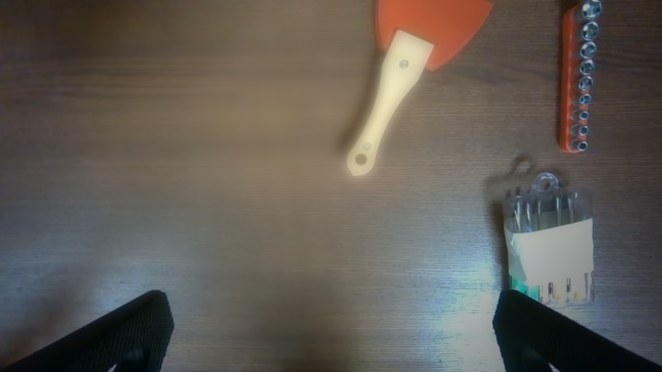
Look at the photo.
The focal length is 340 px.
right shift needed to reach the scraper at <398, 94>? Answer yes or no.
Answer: yes
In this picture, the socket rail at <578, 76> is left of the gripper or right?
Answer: right
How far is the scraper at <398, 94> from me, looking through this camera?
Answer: around 29.2 cm
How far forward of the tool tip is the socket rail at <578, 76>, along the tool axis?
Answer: around 22.2 cm
